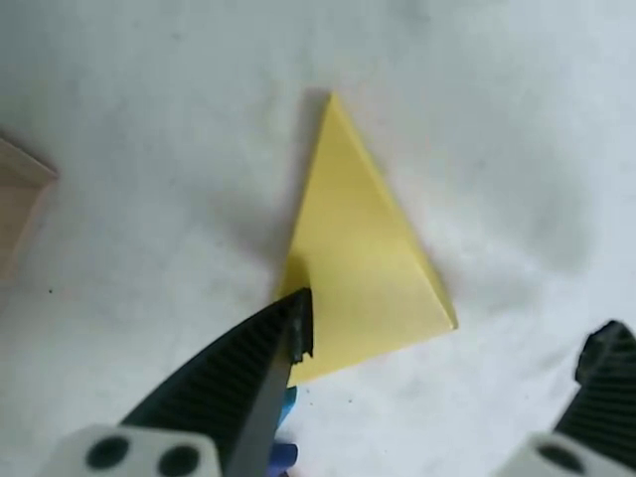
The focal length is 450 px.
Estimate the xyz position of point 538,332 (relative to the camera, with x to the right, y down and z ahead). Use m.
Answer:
(0.055, 0.025, 0.119)

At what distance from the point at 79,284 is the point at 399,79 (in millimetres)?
100

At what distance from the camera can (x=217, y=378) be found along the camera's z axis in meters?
0.092

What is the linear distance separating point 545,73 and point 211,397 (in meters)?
0.091

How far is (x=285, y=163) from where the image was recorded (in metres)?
0.102

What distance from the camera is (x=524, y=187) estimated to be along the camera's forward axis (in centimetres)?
10.0

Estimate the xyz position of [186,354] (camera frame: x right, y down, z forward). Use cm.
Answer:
(-4.2, 3.4, 13.3)

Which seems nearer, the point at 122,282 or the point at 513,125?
the point at 513,125

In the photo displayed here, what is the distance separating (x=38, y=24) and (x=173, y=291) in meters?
0.068

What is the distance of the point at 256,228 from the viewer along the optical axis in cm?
11.0

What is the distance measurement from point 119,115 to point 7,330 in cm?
8.2

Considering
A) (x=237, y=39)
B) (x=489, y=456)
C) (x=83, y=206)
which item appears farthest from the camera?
(x=489, y=456)

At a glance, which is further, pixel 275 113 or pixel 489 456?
pixel 489 456

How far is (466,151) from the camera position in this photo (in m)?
0.097

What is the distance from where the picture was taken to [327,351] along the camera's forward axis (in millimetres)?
125

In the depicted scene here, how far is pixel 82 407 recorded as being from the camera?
0.487ft

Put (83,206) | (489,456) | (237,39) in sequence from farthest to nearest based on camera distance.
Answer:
(489,456)
(83,206)
(237,39)

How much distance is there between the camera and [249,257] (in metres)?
0.115

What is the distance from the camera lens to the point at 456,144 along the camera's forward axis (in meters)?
0.097

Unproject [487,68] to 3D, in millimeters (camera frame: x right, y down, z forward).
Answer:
(31, -34, 89)

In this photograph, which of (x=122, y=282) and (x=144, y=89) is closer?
(x=144, y=89)

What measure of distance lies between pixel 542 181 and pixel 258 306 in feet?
0.251

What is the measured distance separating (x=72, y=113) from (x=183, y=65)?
0.029 m
